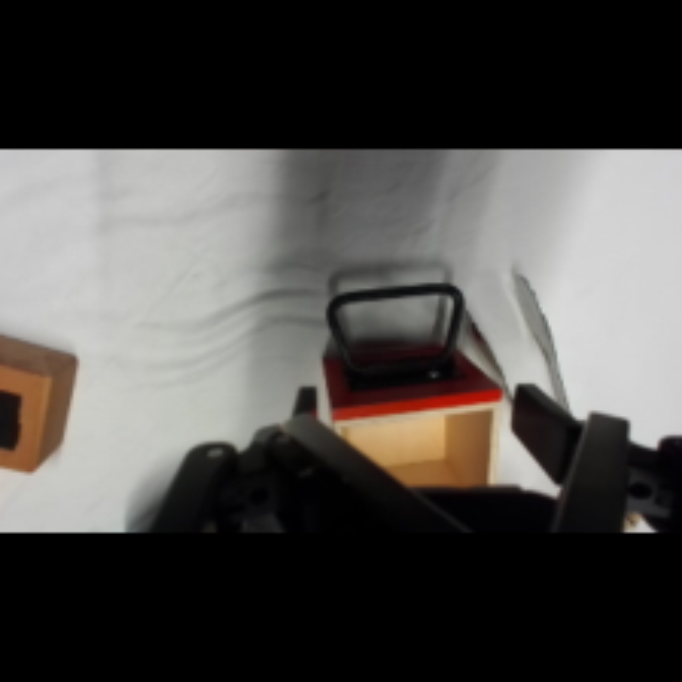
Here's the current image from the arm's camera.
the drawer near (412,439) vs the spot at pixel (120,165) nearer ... the spot at pixel (120,165)
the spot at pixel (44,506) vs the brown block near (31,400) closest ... the brown block near (31,400)
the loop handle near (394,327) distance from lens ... 32 centimetres
